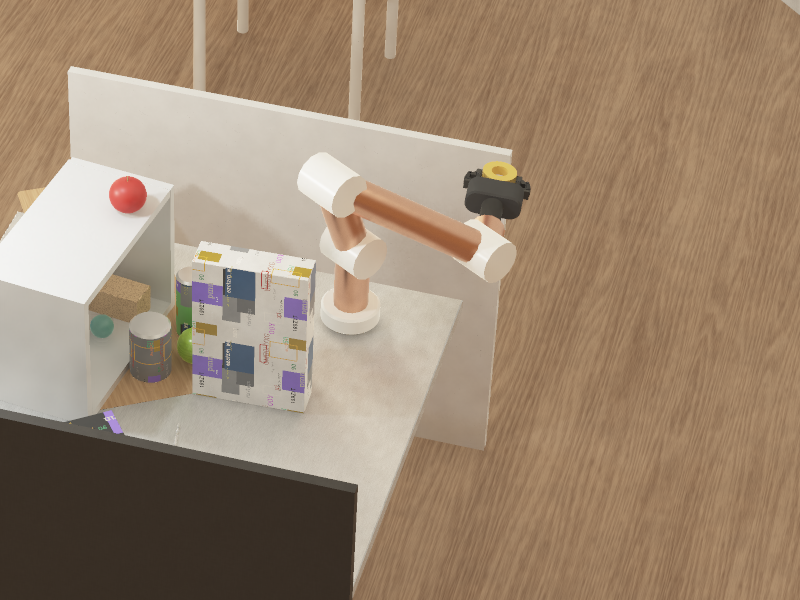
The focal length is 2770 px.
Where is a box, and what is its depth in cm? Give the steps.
Position in the image: (252, 326)
Opposite edges: (192, 324), (313, 329)
Size in pixels = sqrt((313 - 192)**2 + (329 - 324)**2) = 121 px
Actual size ~ 21.2 cm
Depth = focal length * actual size / size in pixels = 2770 * 21.2 / 121 = 485.3 cm
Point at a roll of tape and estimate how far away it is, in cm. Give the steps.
Position in the image: (500, 169)
Opposite edges: (483, 167), (516, 173)
Size in pixels = sqrt((516 - 483)**2 + (173 - 167)**2) = 34 px
Actual size ~ 6.4 cm
Depth = focal length * actual size / size in pixels = 2770 * 6.4 / 34 = 521.4 cm
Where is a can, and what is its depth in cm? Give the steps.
Position in the image: (150, 347)
Opposite edges: (150, 312), (150, 382)
Size in pixels = 382 - 312 = 70 px
Actual size ~ 12.5 cm
Depth = focal length * actual size / size in pixels = 2770 * 12.5 / 70 = 494.6 cm
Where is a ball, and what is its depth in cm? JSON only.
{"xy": [102, 326], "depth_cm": 493.9}
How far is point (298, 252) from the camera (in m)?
5.576
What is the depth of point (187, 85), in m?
6.745
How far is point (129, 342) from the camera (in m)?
4.876
